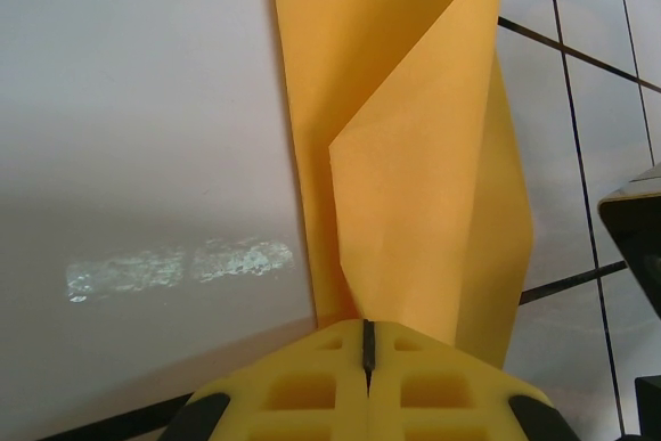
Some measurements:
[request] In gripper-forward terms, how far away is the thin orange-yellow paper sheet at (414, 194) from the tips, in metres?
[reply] 0.029 m
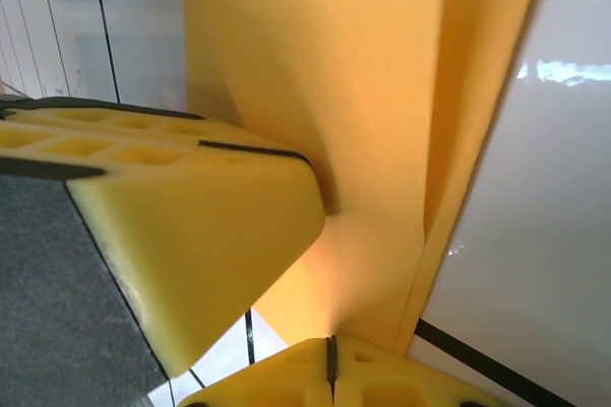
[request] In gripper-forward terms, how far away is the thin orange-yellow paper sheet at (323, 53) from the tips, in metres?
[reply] 0.009 m
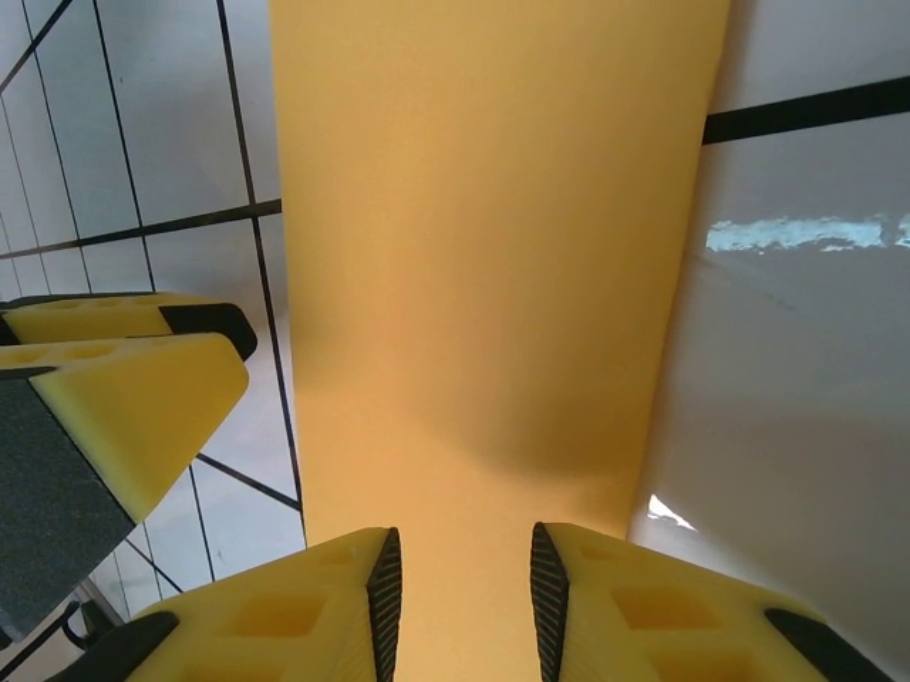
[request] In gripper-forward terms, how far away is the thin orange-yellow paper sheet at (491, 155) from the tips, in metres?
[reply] 0.042 m
